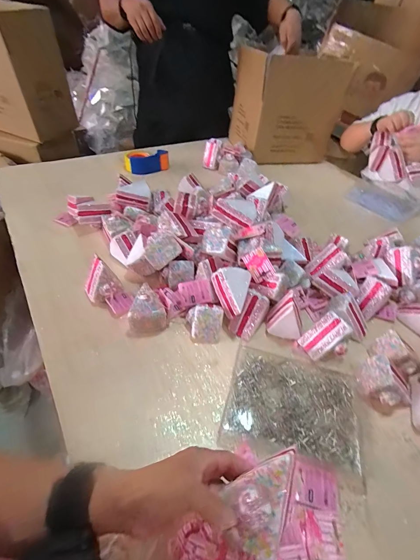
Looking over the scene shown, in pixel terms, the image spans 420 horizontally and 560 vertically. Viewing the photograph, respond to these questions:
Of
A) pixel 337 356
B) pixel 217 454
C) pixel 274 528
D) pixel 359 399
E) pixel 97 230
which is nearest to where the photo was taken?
pixel 274 528

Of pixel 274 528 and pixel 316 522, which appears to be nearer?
pixel 274 528

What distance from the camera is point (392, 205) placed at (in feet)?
3.30

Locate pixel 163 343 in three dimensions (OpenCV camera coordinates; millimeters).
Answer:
(-87, 119, 555)

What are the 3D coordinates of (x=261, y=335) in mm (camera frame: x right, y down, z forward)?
(102, 107, 571)

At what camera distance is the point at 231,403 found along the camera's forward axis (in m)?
0.48

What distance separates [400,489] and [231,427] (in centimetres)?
24.6

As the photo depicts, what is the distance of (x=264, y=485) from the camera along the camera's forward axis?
0.27 metres

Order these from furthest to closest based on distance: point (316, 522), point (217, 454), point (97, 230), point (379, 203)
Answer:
1. point (379, 203)
2. point (97, 230)
3. point (316, 522)
4. point (217, 454)

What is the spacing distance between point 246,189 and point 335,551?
0.73m

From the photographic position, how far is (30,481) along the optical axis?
0.28 m

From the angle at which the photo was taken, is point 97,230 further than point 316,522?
Yes

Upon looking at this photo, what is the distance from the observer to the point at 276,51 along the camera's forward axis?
1125mm

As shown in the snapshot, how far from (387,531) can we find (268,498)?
0.25 m

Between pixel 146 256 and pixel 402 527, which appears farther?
pixel 146 256

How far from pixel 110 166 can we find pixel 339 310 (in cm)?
93.1

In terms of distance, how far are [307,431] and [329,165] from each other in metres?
1.09

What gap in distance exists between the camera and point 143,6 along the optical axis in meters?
0.93

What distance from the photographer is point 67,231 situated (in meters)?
0.81

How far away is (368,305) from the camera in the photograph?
61.4 cm

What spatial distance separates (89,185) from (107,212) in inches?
15.39

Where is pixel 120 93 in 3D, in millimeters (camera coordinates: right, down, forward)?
(-715, -1505, 2303)

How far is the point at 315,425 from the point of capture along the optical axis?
46.1cm
